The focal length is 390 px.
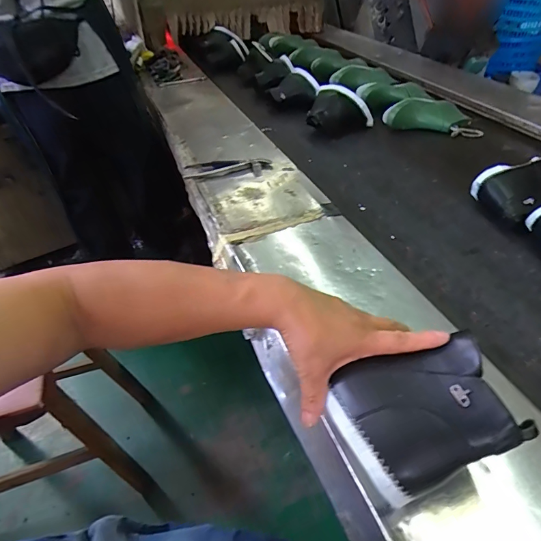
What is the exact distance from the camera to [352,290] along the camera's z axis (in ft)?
1.99

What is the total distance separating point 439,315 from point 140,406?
0.90 metres

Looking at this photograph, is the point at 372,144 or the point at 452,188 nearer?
the point at 452,188

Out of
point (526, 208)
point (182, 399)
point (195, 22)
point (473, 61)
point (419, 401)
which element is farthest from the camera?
point (473, 61)

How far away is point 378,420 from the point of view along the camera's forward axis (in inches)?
14.26

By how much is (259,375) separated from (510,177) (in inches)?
33.80

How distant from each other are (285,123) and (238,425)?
0.95m

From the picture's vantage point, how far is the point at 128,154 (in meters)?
1.23

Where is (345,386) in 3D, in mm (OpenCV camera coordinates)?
(72, 113, 382)

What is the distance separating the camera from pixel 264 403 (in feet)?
4.01

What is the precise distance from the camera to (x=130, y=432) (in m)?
1.13

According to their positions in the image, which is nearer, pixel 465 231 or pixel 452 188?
pixel 465 231

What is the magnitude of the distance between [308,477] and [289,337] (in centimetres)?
84.1

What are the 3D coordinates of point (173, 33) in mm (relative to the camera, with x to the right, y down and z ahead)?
(-416, -1019, 1697)

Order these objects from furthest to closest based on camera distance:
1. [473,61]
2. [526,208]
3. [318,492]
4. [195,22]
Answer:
1. [473,61]
2. [195,22]
3. [318,492]
4. [526,208]

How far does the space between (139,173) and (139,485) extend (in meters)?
0.94

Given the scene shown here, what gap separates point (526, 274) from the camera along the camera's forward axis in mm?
666

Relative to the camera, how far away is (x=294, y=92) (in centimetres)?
123.5

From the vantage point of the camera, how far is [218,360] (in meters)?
1.26

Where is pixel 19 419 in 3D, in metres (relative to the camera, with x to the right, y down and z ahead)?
(-0.423, 0.252, 0.665)

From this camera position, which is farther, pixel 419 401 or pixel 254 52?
pixel 254 52

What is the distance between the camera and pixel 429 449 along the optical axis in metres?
0.35

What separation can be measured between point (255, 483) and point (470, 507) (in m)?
0.81
